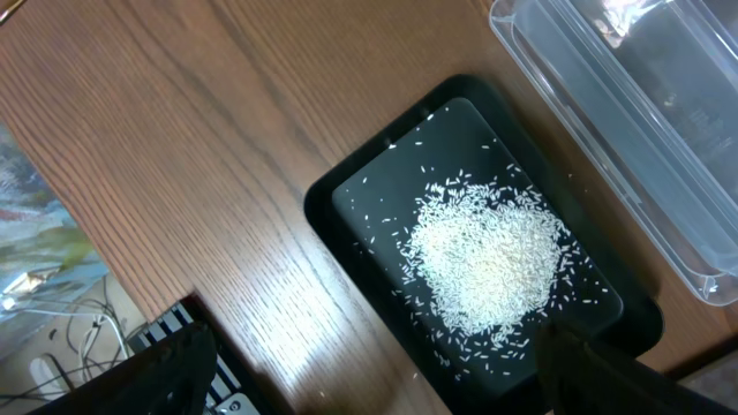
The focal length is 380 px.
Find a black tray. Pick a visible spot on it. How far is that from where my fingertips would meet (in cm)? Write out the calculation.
Where the fingertips would meet: pixel (367, 340), depth: about 9.5 cm
Black tray: pixel (457, 133), depth: about 34.2 cm
Ahead = object depth - fingertip depth = 34.2 - 9.5 = 24.7 cm
Right of the fingertips: about 7.9 cm
Down from the fingertips: about -10.2 cm
Straight-line distance = sqrt(ahead^2 + right^2 + down^2) = sqrt(24.7^2 + 7.9^2 + (-10.2)^2) = 27.9 cm
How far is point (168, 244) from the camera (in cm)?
38.5
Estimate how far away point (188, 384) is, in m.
0.094
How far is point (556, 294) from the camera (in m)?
0.340
